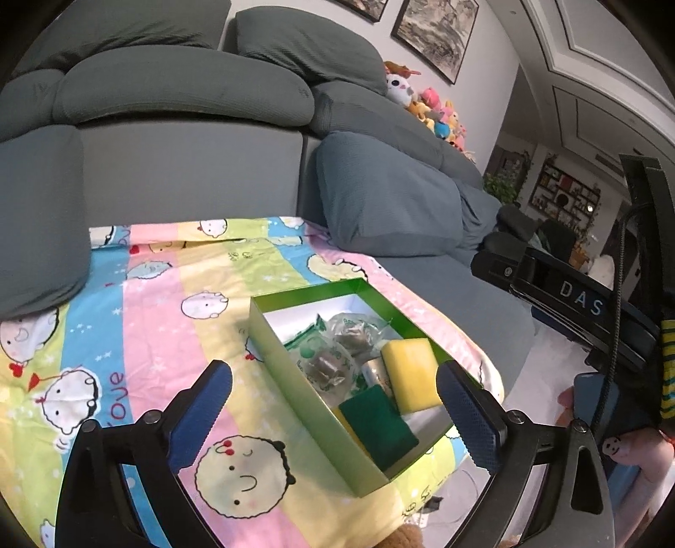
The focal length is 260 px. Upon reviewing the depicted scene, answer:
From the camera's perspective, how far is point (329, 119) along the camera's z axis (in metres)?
0.642

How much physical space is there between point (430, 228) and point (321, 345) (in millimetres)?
701

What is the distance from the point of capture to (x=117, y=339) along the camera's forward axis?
27.8 centimetres

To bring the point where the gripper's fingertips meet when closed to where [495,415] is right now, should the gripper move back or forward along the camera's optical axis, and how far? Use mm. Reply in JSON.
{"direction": "back", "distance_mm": 63}

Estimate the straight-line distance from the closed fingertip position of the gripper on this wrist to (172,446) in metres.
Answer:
0.089

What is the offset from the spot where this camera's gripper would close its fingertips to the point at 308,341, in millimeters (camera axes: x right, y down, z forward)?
(-32, 28, 176)

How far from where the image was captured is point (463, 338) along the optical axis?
503mm

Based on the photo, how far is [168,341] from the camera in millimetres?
313

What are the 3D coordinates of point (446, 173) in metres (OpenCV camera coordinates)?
(0.548, -0.566, 1.105)

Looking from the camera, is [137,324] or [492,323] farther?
[492,323]

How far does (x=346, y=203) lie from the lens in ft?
2.096

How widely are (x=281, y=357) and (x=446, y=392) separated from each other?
0.686 ft

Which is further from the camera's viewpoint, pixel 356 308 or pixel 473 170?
pixel 473 170

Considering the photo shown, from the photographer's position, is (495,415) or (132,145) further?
(132,145)

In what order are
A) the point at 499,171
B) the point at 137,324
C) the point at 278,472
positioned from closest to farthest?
the point at 278,472 → the point at 137,324 → the point at 499,171

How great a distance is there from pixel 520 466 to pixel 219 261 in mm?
565

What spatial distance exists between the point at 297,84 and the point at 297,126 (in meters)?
0.141

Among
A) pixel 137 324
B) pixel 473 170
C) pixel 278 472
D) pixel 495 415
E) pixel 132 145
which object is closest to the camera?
pixel 495 415

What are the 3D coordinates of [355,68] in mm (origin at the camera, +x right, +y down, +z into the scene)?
(69, -741, 644)

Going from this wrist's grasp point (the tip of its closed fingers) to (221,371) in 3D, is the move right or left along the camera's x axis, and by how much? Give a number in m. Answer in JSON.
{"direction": "left", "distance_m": 0.048}

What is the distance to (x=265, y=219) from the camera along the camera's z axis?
670mm

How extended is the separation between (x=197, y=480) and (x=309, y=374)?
0.178 meters

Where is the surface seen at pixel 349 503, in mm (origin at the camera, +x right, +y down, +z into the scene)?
(15, 222, 203)

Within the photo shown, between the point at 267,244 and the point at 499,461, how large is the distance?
636 millimetres

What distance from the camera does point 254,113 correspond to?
52.5 centimetres

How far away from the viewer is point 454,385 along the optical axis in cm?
9.3

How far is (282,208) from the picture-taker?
0.714 m
